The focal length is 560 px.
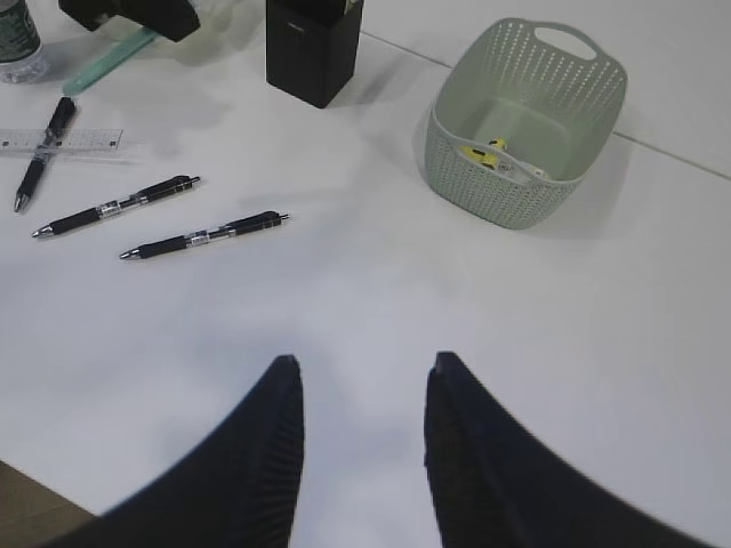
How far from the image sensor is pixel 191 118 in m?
0.58

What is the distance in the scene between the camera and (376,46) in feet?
2.24

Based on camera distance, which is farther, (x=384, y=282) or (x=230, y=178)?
(x=230, y=178)

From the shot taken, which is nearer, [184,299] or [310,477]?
[310,477]

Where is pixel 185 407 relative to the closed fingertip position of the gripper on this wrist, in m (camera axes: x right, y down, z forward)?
(-0.135, 0.091, 0.300)

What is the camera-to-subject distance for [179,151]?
55.5 cm

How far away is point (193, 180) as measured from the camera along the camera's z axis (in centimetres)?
52.9

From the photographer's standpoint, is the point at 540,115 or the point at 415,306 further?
the point at 540,115

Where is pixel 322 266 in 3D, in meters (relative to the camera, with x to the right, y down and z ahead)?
(-0.040, 0.013, 0.503)

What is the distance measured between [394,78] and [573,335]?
353 millimetres

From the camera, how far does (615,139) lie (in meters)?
0.64

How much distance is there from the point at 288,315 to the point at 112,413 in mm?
148

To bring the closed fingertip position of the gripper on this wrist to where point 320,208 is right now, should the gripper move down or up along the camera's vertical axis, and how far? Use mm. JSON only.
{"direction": "up", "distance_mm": 67}

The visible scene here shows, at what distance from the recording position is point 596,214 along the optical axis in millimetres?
577

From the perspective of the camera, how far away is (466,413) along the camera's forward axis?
0.09 metres

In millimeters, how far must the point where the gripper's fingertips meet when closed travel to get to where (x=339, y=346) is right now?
346

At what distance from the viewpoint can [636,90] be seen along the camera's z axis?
68.8cm

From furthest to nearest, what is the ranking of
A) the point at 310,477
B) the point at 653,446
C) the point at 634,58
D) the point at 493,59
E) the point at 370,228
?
the point at 634,58 → the point at 493,59 → the point at 370,228 → the point at 653,446 → the point at 310,477

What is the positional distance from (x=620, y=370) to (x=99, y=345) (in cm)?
42.7

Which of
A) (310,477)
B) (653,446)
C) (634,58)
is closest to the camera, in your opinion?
(310,477)

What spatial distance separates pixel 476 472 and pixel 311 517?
0.35 metres

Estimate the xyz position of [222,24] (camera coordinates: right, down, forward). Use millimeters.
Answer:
(-172, -270, 670)

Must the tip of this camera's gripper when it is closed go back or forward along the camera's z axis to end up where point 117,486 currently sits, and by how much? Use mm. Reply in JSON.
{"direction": "forward", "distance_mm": 266}

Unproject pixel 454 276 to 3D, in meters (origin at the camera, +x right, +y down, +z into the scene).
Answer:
(0.079, 0.023, 0.514)

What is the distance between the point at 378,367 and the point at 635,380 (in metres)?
0.22

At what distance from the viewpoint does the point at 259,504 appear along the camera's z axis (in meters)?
0.07

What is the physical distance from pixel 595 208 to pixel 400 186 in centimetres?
20.4
